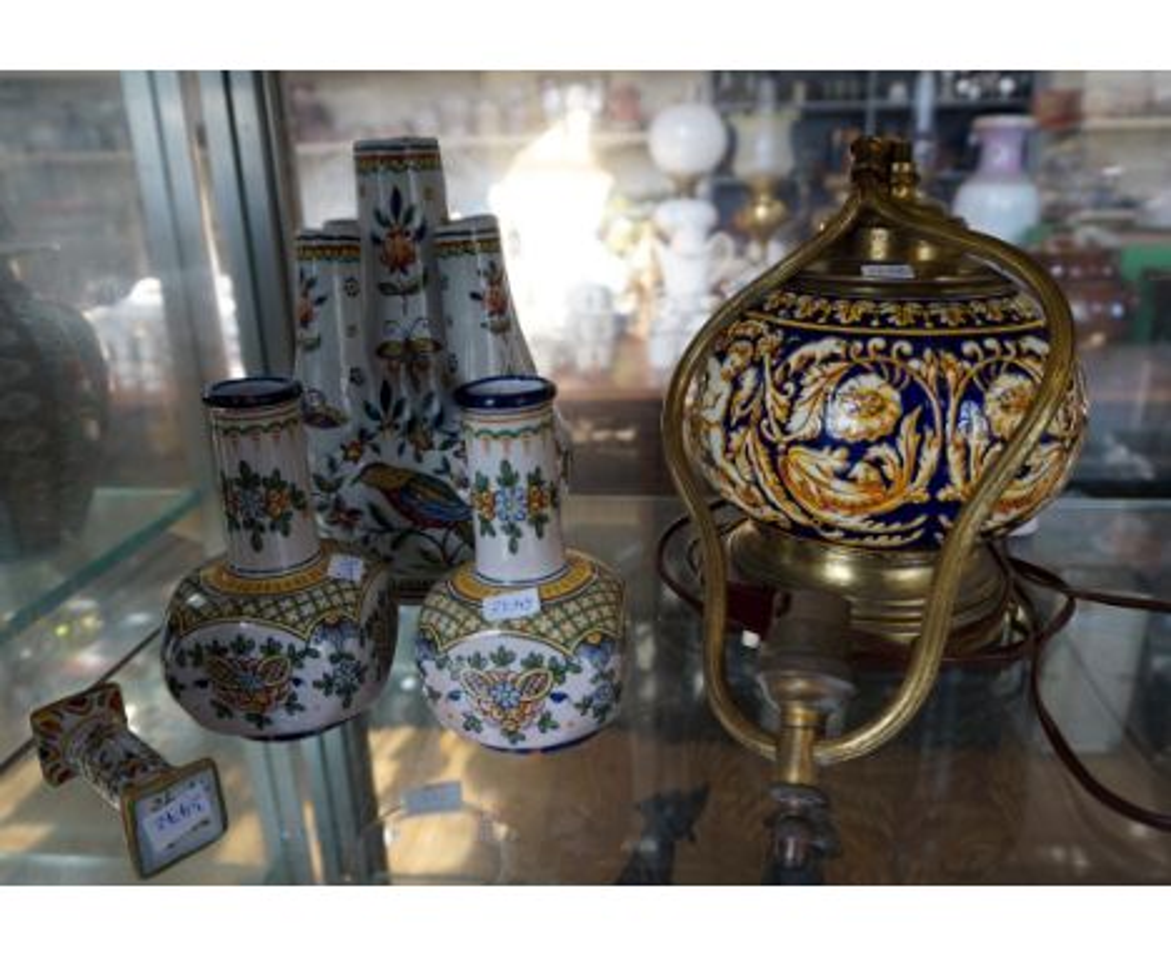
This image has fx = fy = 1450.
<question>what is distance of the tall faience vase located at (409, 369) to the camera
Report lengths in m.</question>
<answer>About 0.707 m</answer>
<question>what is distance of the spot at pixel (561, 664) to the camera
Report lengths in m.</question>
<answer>About 0.609 m</answer>
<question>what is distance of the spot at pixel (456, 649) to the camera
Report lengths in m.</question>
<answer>About 0.614 m</answer>
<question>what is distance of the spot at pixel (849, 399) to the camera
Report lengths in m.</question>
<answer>About 0.614 m</answer>
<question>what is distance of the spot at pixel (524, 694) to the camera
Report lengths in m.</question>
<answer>About 0.610 m</answer>
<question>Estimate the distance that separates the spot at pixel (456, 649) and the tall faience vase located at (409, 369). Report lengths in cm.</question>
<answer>About 15.9 cm</answer>
